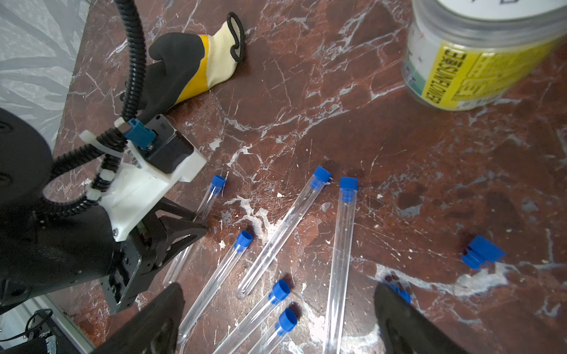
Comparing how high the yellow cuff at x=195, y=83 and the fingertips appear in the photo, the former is higher.
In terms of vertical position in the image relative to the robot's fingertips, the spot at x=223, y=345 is further down.
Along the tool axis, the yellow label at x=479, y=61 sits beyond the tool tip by 6.7 cm.
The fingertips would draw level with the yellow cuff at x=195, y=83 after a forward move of 24.6 cm.
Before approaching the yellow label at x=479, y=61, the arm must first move 11.3 cm to the right and 9.3 cm up.
